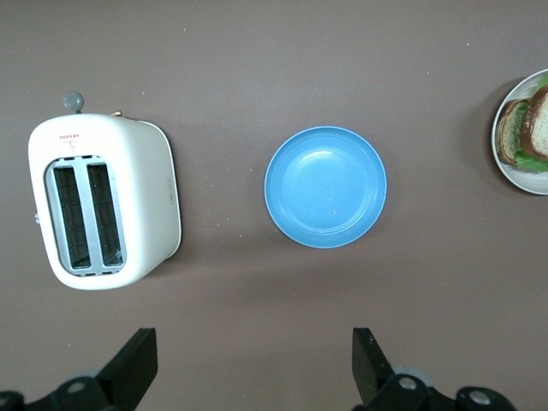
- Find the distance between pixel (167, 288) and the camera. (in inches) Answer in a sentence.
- The estimated depth of pixel (167, 288) from the camera is 23.3 in.
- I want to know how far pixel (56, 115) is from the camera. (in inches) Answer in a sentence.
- The range from the camera to pixel (56, 115) is 21.5 in.
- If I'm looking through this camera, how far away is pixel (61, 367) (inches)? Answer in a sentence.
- From where the picture was taken, pixel (61, 367) is about 24.3 in away.
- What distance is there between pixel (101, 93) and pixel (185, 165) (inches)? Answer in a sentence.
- Pixel (185, 165) lies at a distance from pixel (101, 93) of about 7.0 in.
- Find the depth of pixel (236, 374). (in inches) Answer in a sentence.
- In this image, the depth of pixel (236, 374) is roughly 24.2 in.
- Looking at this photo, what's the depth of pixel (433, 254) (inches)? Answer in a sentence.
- From where the picture was taken, pixel (433, 254) is about 22.7 in away.
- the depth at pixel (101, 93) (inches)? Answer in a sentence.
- The camera depth at pixel (101, 93) is 21.3 in.
